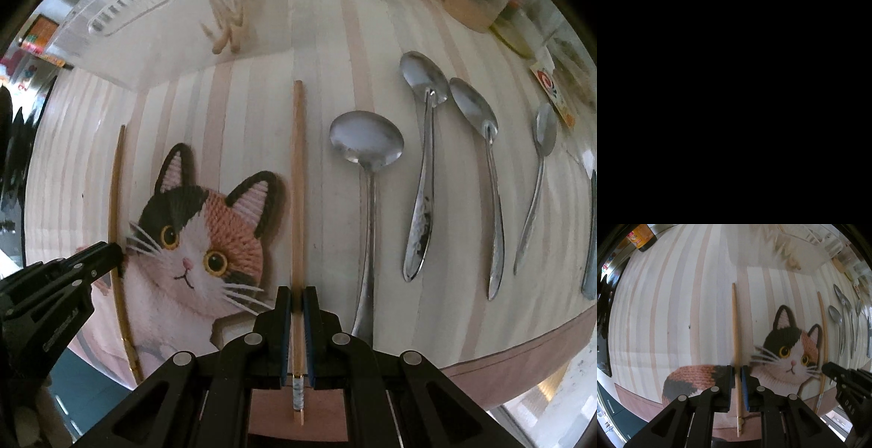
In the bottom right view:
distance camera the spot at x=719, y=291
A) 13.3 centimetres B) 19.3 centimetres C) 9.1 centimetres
A
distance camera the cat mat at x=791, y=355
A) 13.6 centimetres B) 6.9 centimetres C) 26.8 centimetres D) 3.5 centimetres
A
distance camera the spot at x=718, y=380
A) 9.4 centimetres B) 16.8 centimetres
A
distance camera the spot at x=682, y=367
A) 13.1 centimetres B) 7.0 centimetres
A
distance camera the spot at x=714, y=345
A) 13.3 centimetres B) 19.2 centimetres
A
